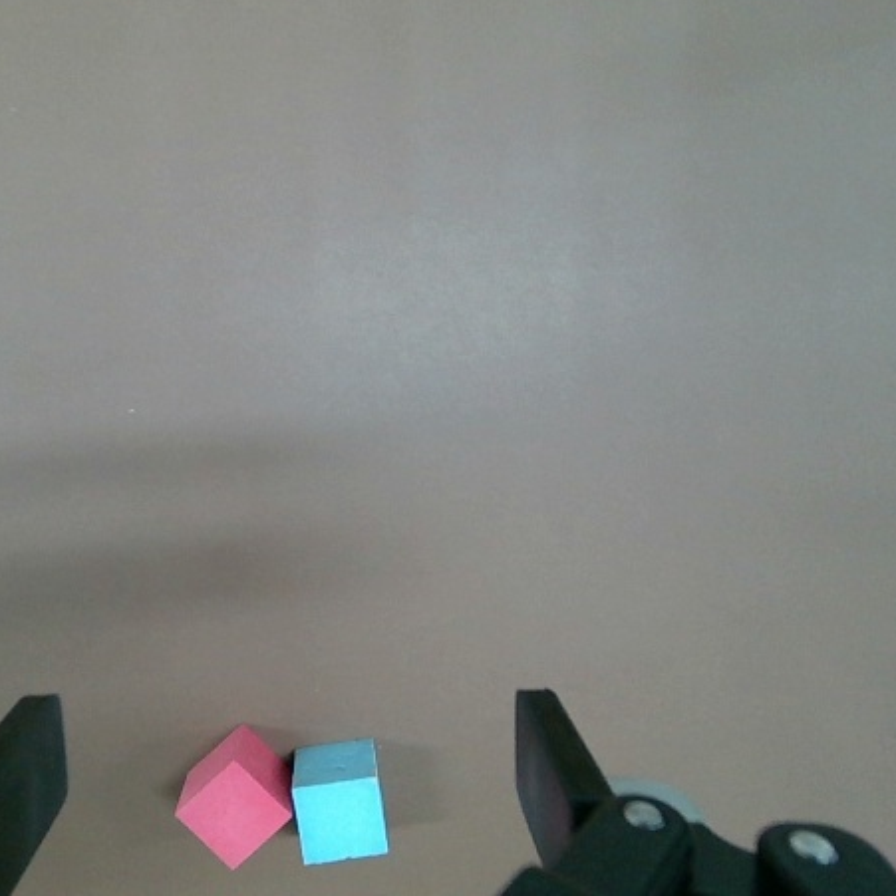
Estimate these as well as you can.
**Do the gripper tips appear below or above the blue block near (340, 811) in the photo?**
above

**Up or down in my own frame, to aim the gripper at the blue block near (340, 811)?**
down

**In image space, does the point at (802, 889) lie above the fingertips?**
no

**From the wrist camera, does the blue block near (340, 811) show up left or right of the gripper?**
right

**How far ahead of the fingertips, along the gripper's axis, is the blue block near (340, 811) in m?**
0.354 metres

